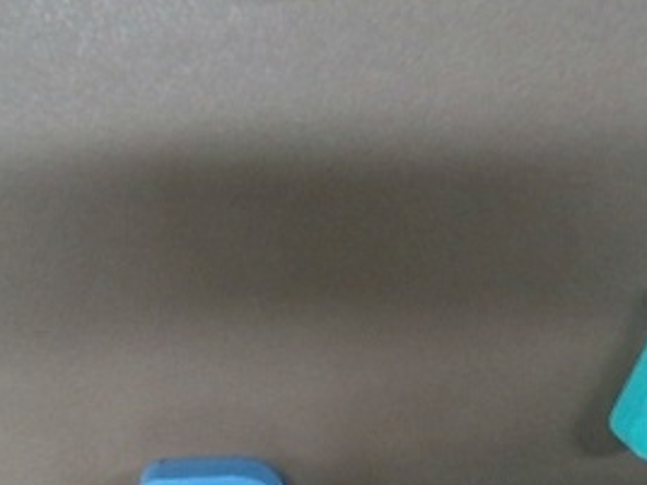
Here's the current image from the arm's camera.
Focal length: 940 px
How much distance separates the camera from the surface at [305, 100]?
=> 0.140m
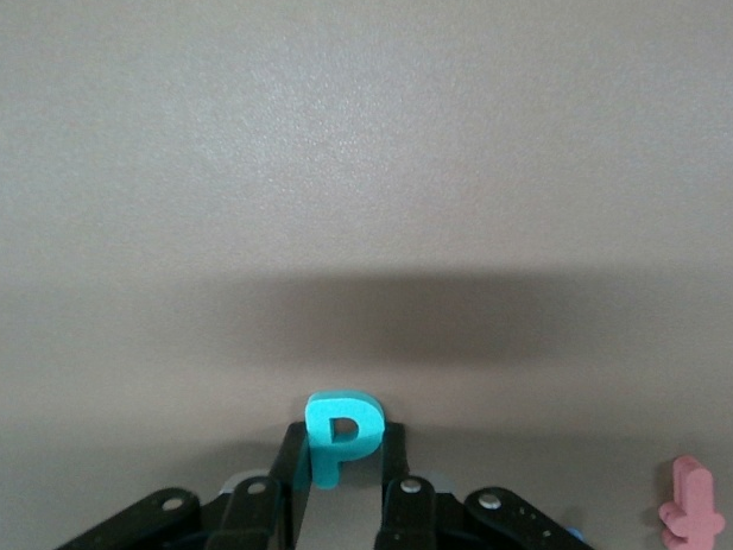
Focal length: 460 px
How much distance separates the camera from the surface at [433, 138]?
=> 0.143m
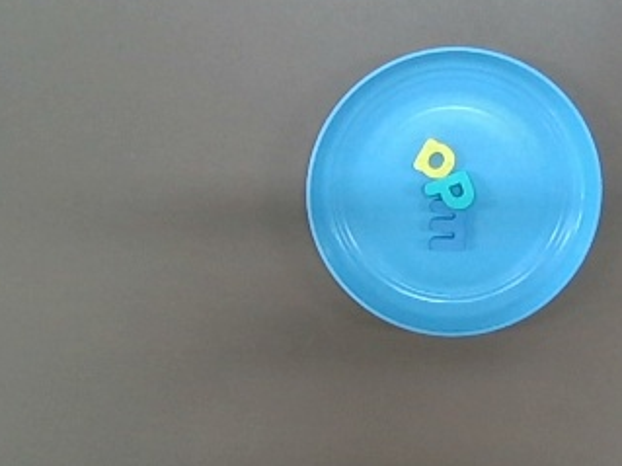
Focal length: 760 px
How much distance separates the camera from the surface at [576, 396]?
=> 0.544m
